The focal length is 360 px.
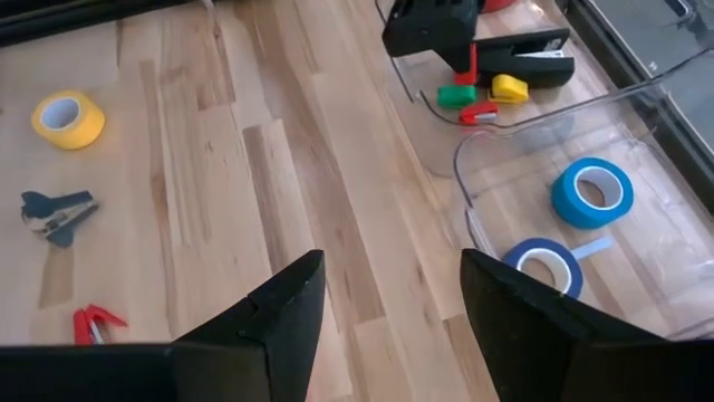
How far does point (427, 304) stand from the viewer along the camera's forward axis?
0.32 m

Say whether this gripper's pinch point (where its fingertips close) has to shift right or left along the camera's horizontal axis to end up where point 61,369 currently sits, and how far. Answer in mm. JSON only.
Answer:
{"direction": "left", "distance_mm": 40}

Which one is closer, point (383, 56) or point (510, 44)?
point (510, 44)

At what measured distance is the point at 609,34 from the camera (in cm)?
41.0

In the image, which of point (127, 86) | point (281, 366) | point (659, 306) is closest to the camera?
point (281, 366)

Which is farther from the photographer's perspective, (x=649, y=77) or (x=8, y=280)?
(x=649, y=77)

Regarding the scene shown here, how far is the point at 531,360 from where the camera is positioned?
7.0cm

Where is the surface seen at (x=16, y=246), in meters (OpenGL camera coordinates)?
(-0.346, -0.045, -0.356)

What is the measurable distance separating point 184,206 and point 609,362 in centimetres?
38.2

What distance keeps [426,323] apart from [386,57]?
11.88 inches

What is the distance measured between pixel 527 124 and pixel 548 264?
15.8 cm

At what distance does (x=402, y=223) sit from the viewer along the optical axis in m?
0.35

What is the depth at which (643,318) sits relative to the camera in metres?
0.31

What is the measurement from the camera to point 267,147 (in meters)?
0.39

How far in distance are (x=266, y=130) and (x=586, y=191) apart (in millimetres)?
333

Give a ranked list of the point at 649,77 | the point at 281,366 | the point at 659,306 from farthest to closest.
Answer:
1. the point at 649,77
2. the point at 659,306
3. the point at 281,366

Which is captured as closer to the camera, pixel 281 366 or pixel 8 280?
pixel 281 366

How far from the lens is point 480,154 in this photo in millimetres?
374

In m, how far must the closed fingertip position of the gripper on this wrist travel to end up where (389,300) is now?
0.23

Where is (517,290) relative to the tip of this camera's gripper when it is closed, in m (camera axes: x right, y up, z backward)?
(0.022, -0.001, 0.033)

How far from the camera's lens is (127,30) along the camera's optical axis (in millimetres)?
467

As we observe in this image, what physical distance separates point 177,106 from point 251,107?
8.8 cm

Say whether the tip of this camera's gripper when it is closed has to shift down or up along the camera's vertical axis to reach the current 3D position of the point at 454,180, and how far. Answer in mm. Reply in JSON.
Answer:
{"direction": "up", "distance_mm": 39}

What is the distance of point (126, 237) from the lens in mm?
355

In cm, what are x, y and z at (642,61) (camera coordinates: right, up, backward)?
(30.6, 15.2, -39.1)

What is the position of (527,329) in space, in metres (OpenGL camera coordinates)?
(0.032, -0.026, -0.071)

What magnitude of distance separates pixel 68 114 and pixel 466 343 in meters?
0.48
